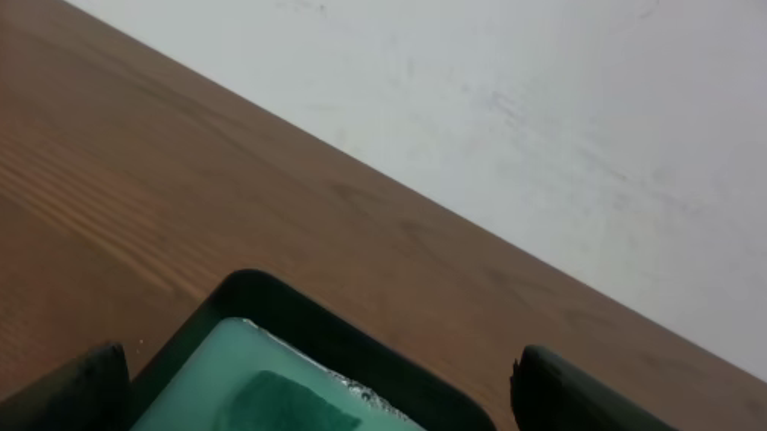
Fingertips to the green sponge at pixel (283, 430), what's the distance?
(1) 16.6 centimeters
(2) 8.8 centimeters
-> 1
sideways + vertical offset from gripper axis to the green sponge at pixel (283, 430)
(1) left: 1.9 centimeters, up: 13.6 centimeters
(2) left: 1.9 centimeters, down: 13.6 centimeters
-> 2
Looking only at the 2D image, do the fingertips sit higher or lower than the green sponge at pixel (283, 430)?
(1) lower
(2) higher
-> 2
